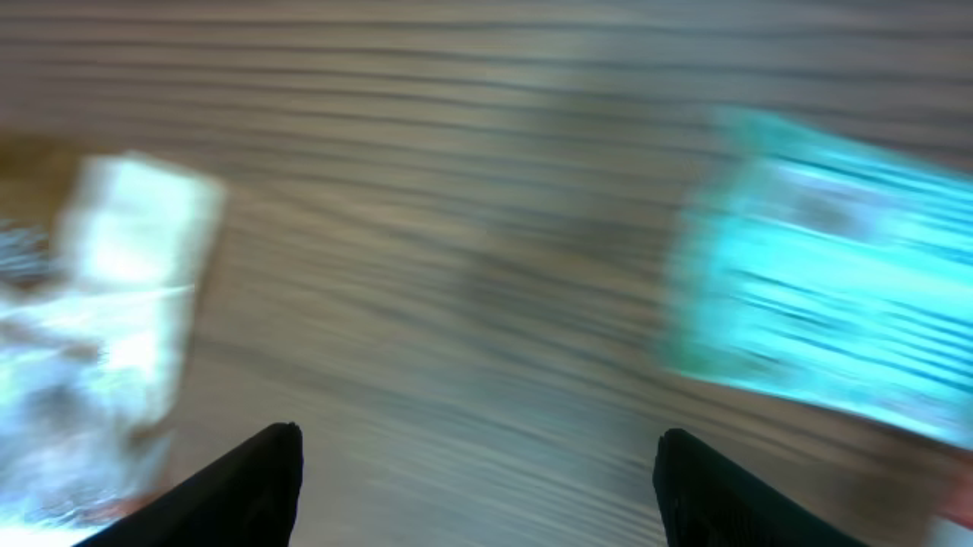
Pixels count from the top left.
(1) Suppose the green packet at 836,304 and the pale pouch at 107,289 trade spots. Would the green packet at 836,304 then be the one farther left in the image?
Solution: yes
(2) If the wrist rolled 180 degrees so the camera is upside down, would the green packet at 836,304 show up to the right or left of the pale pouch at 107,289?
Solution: left
